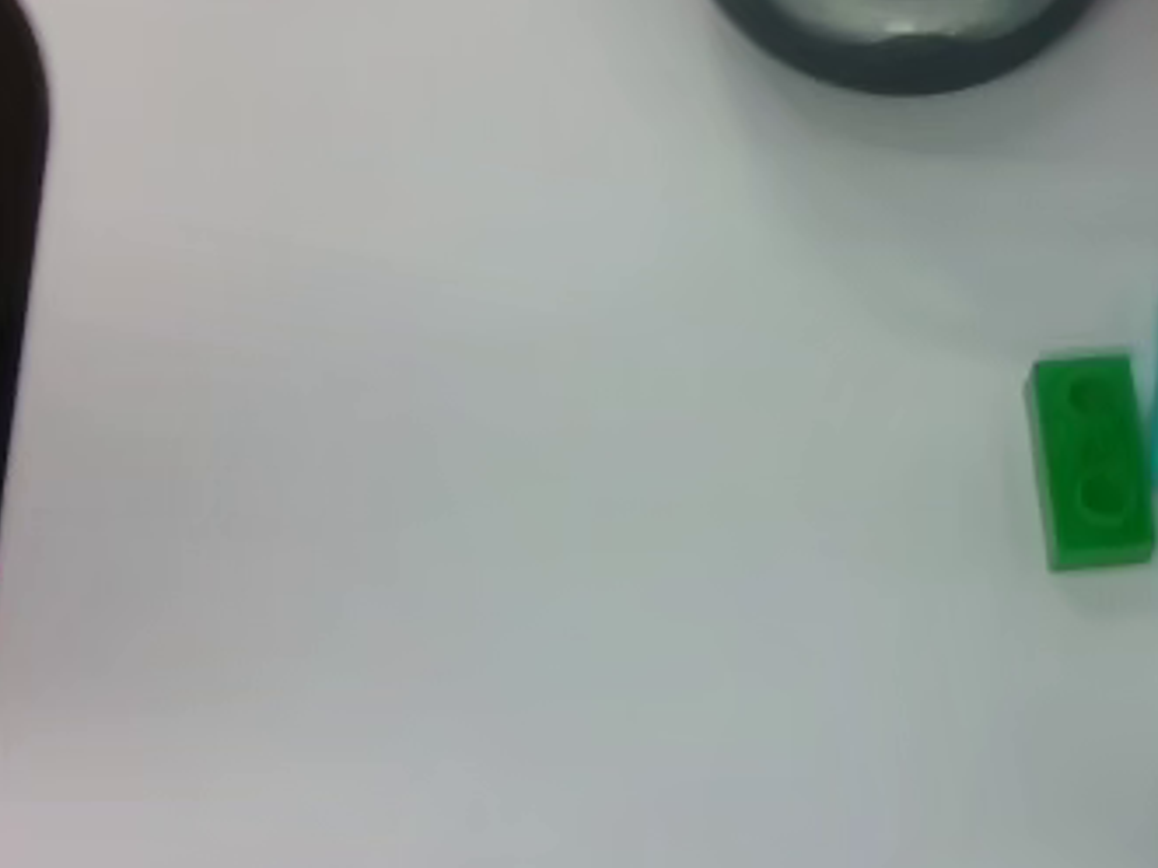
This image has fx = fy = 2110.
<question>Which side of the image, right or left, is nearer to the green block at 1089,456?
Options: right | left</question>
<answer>right</answer>
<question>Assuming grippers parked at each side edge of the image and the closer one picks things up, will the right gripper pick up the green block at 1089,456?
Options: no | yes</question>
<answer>yes</answer>
